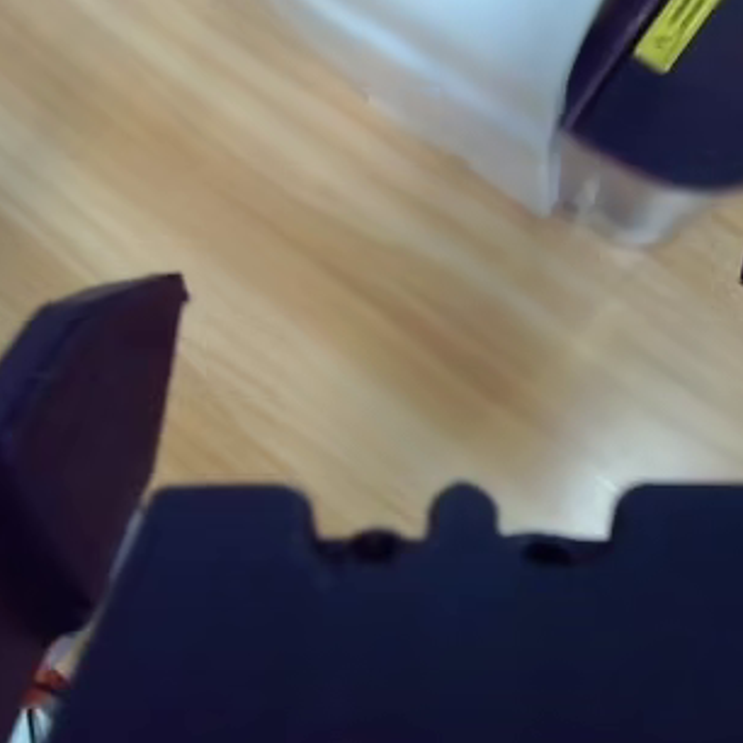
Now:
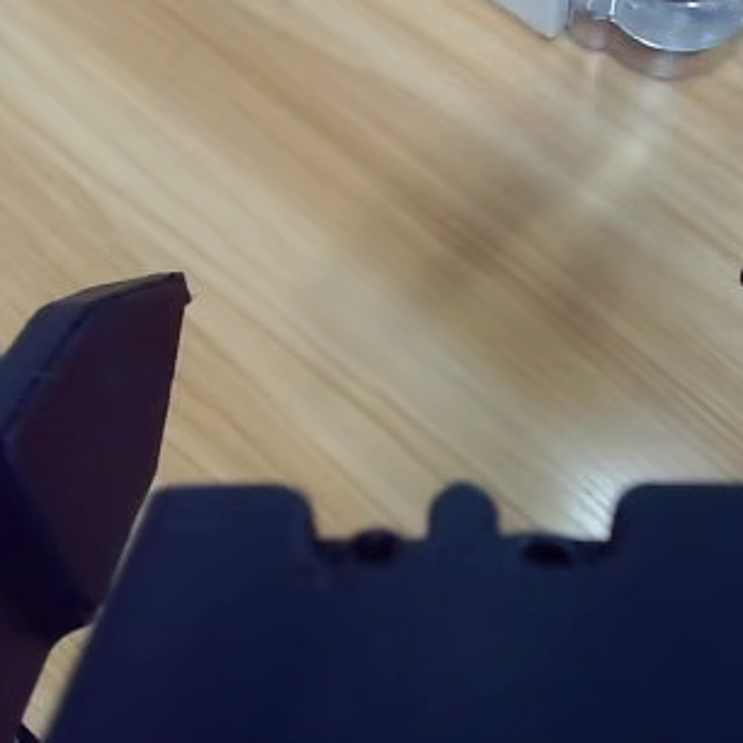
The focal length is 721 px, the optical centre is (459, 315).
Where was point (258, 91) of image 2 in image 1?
[309, 264]
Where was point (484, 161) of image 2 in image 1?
[496, 319]
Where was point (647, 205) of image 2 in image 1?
[627, 351]
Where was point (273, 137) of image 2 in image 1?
[324, 303]
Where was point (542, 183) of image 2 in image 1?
[543, 335]
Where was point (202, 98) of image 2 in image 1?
[263, 271]
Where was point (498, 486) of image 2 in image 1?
hidden
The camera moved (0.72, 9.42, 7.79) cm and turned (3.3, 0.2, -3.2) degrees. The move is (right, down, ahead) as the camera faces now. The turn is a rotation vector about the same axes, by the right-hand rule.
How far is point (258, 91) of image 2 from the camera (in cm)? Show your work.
In image 1: (309, 264)
Lens distortion: small
With the camera's turn undone = (309, 264) rotated by (-3.3, -0.2, 3.2) degrees = (309, 297)
Shift in y = 297 - 91 = 206 px
Pixels from centre = 297 - 315 = -18 px
Depth = (focal length · move down - pixels from centre · move ahead) / shift = (721 · 9.42 - (-18) · 7.79) / 206 = (6791.82 - (-140.22)) / 206 = 6932.04 / 206 = 33.7 cm
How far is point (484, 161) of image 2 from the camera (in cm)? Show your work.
In image 1: (496, 319)
Lens distortion: small
With the camera's turn undone = (496, 319) rotated by (-3.3, -0.2, 3.2) degrees = (492, 363)
Shift in y = 363 - 161 = 202 px
Pixels from centre = 363 - 315 = 48 px
Depth = (focal length · move down - pixels from centre · move ahead) / shift = (721 · 9.42 - 48 · 7.79) / 202 = (6791.82 - 373.92) / 202 = 6417.9 / 202 = 31.8 cm
